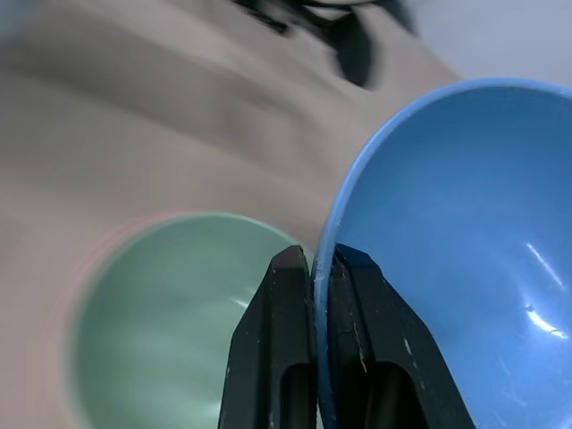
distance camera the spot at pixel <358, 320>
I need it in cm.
Approximately 6.6 centimetres.
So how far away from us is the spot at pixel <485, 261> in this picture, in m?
Approximately 0.134 metres.
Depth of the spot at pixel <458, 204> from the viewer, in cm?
Approximately 12.7 centimetres.
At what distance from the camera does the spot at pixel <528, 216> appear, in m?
Approximately 0.132 metres.
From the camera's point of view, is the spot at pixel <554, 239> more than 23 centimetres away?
Nope.
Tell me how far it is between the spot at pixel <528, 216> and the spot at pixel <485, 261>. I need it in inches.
Approximately 0.9 inches.
